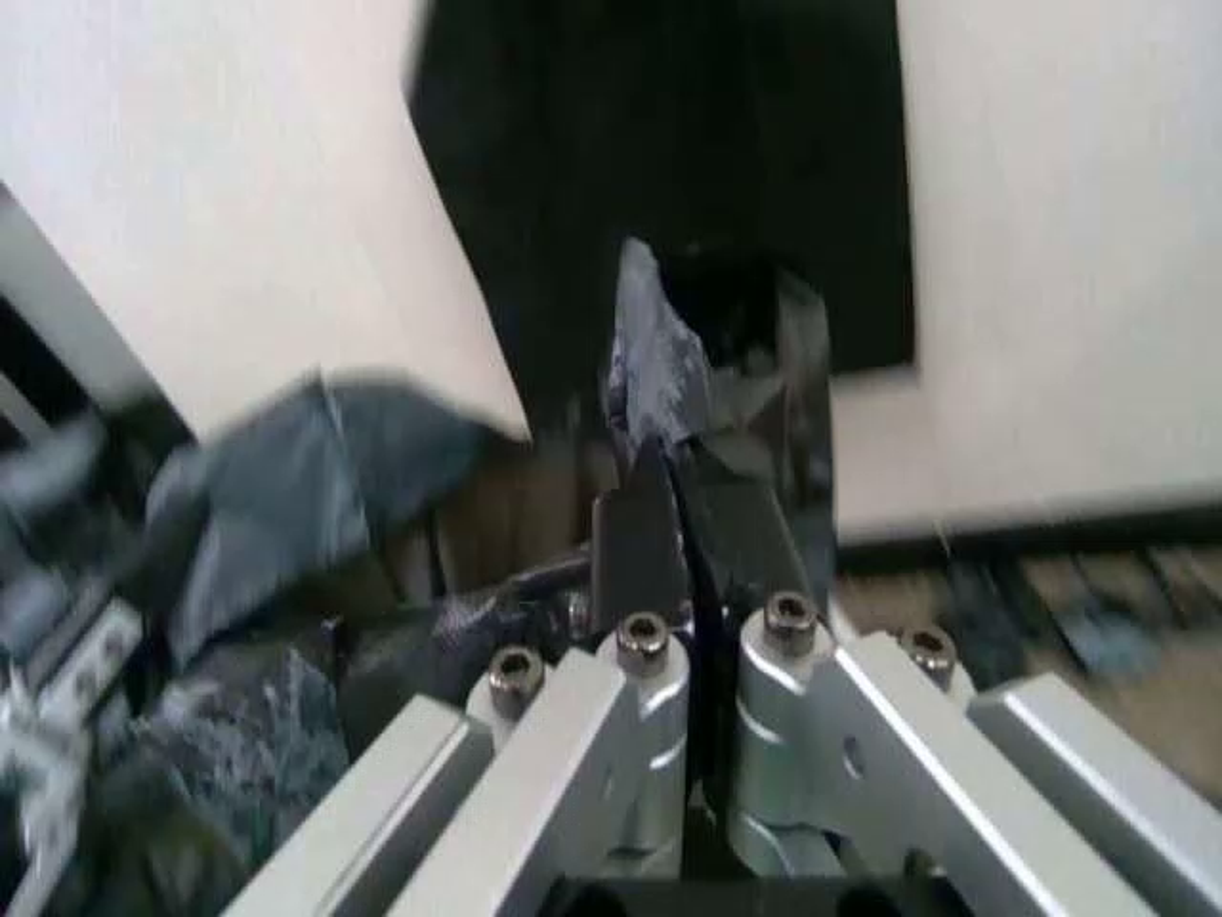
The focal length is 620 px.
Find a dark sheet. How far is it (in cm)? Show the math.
Position in the image: (667, 134)
Endpoints: (449, 214), (907, 192)
Apparent size = sqrt((907 - 449)^2 + (214 - 192)^2) = 459 px
Real size: about 31.2 cm
Depth = focal length * real size / apparent size = 620 * 31.2 / 459 = 42.1 cm
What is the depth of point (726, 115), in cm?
38.1
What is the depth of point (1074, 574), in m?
0.52
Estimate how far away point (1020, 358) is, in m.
0.44
